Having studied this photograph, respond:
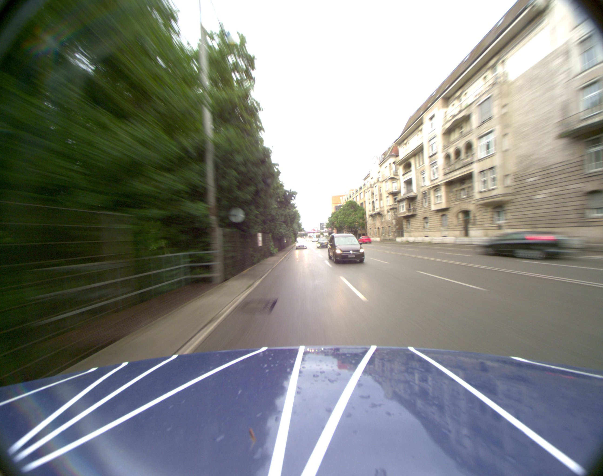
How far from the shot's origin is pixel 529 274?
7.58 meters

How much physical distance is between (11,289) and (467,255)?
61.7 ft

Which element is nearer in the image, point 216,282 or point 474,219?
point 216,282

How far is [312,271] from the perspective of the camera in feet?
34.8

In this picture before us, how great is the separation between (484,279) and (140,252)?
10.3 metres

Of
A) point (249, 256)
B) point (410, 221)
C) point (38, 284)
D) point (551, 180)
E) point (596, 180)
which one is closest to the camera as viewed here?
point (38, 284)

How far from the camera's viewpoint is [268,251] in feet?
58.8

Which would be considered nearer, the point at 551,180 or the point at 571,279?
the point at 571,279

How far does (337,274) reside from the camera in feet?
31.5

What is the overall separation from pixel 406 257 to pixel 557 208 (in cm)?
1271

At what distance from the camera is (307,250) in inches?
1128

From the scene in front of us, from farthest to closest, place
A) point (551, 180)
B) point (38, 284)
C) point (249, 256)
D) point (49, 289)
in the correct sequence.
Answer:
point (551, 180) → point (249, 256) → point (49, 289) → point (38, 284)

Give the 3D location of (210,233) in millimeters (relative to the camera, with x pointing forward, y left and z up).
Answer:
(8085, 3533, 285)

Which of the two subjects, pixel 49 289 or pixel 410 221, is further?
pixel 410 221

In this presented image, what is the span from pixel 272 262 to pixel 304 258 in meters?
4.32

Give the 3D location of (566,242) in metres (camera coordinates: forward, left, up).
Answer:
(9.01, -11.22, -0.08)

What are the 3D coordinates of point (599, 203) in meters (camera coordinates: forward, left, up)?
(14.05, -19.69, 2.47)

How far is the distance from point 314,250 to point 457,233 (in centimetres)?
1807

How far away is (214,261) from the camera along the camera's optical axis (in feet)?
26.8

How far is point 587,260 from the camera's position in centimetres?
864

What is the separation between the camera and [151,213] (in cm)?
524

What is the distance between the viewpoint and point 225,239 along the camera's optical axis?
9.07 m

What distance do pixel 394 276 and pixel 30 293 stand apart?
945cm
